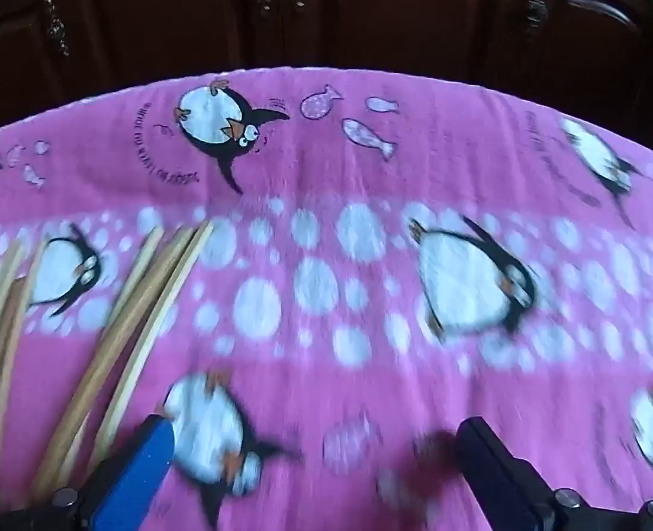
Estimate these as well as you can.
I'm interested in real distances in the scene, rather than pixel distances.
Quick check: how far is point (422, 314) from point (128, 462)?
11.0cm
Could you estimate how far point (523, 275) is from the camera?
13.7cm
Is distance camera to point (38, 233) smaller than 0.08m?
no
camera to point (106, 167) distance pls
16.1cm
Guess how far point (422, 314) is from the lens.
13.2cm
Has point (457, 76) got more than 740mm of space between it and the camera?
no
